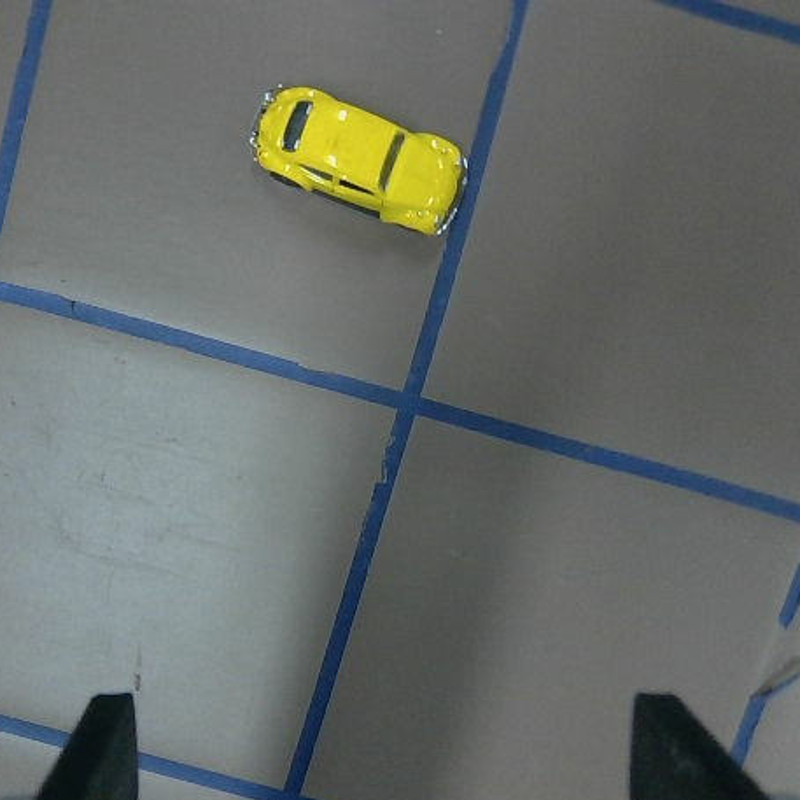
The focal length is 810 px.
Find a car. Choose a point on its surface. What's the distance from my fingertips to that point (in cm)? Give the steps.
Where the fingertips would meet: pixel (377, 713), depth ≈ 16.0 cm
Car: pixel (319, 144), depth ≈ 40.1 cm
Forward = object depth - fingertip depth = 40.1 - 16.0 = 24.1 cm
Right of the fingertips ≈ -1.1 cm
Down from the fingertips ≈ -19.4 cm
Distance = √(forward² + right² + down²) = √(24.1² + (-1.1)² + (-19.4)²) = 31.0 cm
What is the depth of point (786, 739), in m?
0.46
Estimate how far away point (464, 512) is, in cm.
44.8
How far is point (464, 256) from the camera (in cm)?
43.4
